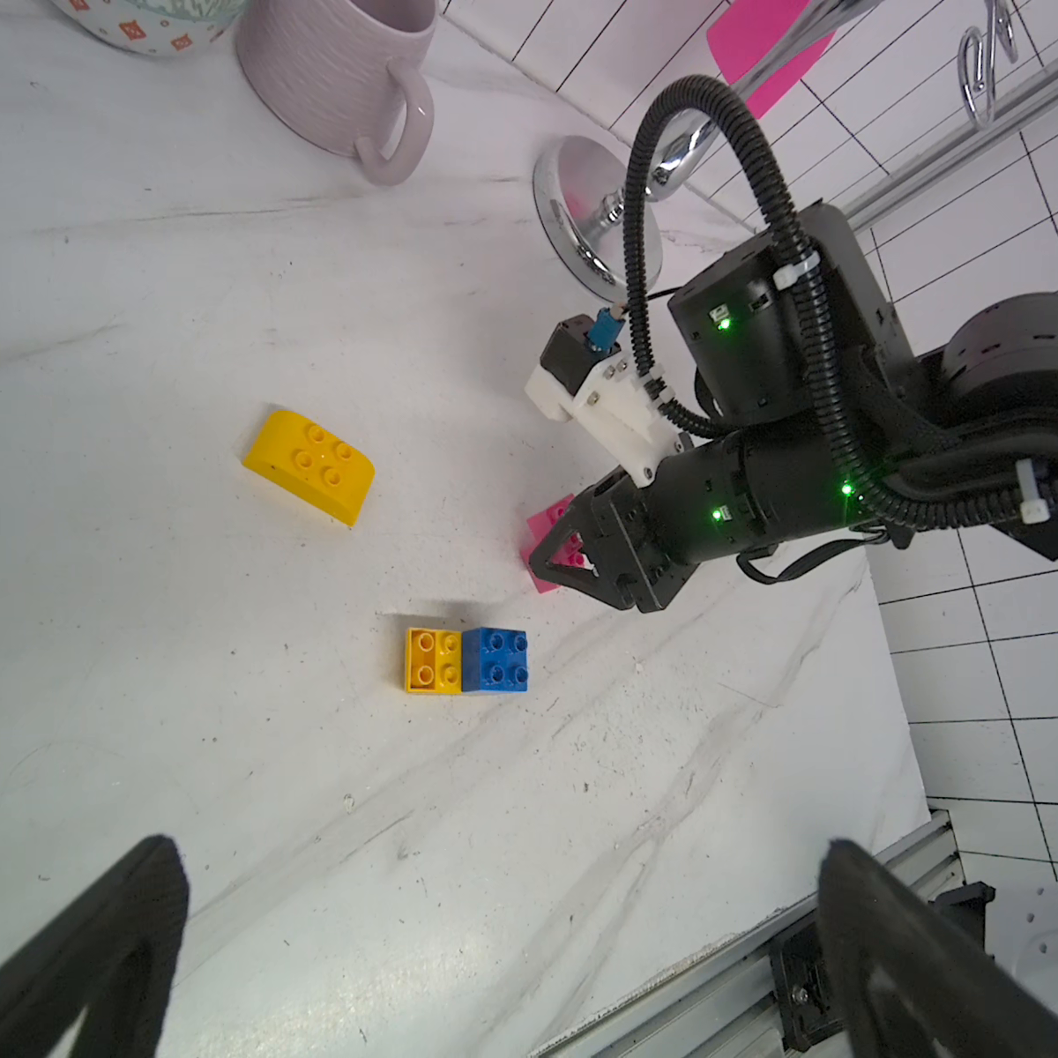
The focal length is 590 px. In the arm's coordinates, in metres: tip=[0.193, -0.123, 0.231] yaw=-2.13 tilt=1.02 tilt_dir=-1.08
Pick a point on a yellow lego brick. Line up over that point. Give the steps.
Yellow lego brick: pixel (297, 457)
Going straight down, the gripper lands at: (189, 808)
Error right in the image ~ 0.019 m
Error up in the image ~ 0.152 m
Image right, in the arm's axes = (cos(yaw), sin(yaw)) = (cos(-2.13), sin(-2.13)) = (-0.531, -0.848)
Image up, in the arm's axes = (-sin(yaw), cos(yaw)) = (0.848, -0.531)
Move = error right * image right + error up * image up = 0.019 * (-0.531, -0.848) + 0.152 * (0.848, -0.531) = (0.119, -0.097) m
Goal = tip + move = (0.193, -0.123) + (0.119, -0.097) = (0.312, -0.220) m
Length of the move = sqrt(0.119**2 + (-0.097)**2) = 0.154 m
Lined up before moving (within 0.02 m)? 0.154 >= 0.02, so no
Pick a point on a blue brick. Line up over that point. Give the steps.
Blue brick: pixel (497, 648)
Going straight down, the gripper lands at: (189, 808)
Error right in the image ~ 0.132 m
Error up in the image ~ 0.071 m
Image right, in the arm's axes = (cos(yaw), sin(yaw)) = (cos(-2.13), sin(-2.13)) = (-0.531, -0.848)
Image up, in the arm's axes = (-sin(yaw), cos(yaw)) = (0.848, -0.531)
Move = error right * image right + error up * image up = 0.132 * (-0.531, -0.848) + 0.071 * (0.848, -0.531) = (-0.010, -0.150) m
Goal = tip + move = (0.193, -0.123) + (-0.010, -0.150) = (0.183, -0.273) m
Length of the move = sqrt((-0.010)**2 + (-0.150)**2) = 0.150 m
Lined up before moving (within 0.02 m)? 0.150 >= 0.02, so no
